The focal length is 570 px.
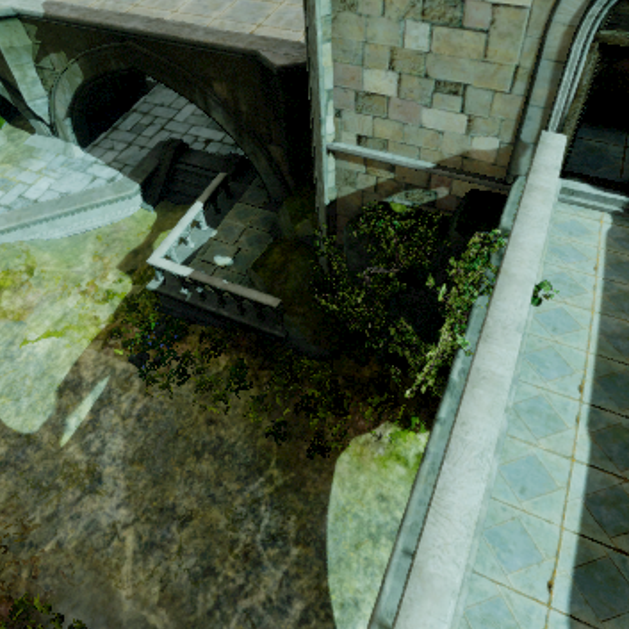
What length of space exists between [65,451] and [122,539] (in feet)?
8.60

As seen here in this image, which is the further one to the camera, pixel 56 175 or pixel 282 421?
pixel 56 175

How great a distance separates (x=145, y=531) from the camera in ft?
41.9

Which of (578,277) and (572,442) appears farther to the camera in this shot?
(578,277)

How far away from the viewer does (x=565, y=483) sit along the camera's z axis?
639 cm

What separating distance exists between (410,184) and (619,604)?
7.08 meters

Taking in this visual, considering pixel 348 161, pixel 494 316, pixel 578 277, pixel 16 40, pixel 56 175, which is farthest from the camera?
pixel 56 175

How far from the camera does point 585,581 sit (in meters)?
5.91

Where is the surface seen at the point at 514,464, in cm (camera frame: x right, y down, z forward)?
(213, 154, 652)

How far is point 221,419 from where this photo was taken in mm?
13791

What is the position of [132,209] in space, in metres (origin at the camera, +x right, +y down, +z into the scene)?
(-5.83, -3.44, 17.75)

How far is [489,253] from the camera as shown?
7795mm

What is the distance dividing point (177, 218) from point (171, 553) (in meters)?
9.42

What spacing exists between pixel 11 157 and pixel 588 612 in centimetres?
1972

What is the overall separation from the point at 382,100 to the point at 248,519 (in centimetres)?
890

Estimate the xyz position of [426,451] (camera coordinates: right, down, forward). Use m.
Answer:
(1.17, 1.39, 6.34)

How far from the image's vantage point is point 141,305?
51.8ft

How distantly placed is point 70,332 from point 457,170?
11.2m

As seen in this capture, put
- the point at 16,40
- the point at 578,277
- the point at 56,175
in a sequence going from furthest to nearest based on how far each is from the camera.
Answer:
the point at 56,175, the point at 16,40, the point at 578,277

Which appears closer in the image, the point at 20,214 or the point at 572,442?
the point at 572,442

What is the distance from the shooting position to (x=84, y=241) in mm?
17374

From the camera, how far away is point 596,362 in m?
7.20

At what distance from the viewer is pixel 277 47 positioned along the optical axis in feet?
40.5
